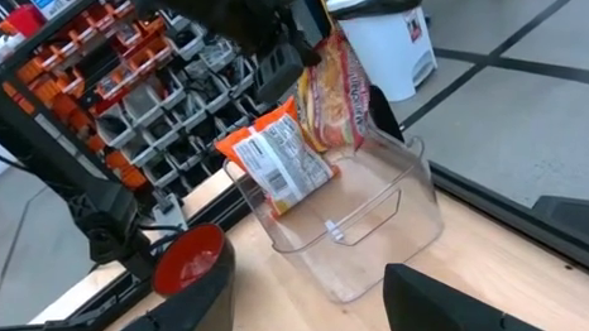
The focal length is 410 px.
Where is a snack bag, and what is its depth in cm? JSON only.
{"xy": [264, 148], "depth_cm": 52.0}
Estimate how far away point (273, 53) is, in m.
0.40
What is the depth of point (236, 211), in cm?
63.1
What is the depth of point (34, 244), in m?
3.53
